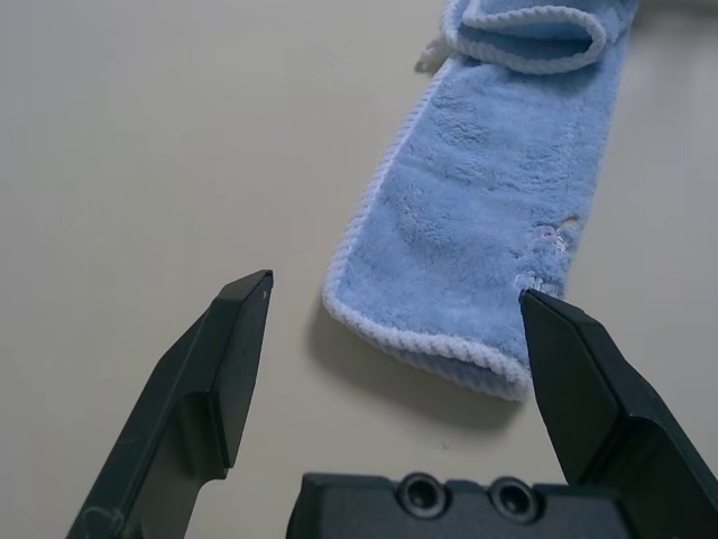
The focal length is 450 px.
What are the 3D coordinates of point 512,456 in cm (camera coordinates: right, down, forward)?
(6.4, 7.6, 18.3)

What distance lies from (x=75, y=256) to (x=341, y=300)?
0.162m

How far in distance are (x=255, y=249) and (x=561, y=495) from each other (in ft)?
0.668

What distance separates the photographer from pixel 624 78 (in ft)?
0.973

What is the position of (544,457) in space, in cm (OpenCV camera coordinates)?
(7.7, 7.6, 18.2)

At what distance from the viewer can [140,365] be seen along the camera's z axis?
0.212 metres

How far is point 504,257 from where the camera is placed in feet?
0.701

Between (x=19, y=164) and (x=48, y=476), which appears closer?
(x=48, y=476)

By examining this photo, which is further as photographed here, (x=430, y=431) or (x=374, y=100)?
(x=374, y=100)

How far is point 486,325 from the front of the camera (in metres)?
0.186

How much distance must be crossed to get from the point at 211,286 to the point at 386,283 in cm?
9.2

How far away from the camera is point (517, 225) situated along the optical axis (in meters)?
0.222

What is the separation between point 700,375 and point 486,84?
7.86 inches

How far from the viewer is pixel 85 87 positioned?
0.333 metres

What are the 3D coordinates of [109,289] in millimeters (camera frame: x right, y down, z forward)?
(-135, 9, 237)

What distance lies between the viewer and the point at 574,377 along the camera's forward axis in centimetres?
9.4

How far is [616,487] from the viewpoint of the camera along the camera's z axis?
8.5 centimetres

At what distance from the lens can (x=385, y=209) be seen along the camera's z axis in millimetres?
237

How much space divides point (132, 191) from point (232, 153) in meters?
0.066

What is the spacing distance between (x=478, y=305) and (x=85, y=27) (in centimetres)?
40.2
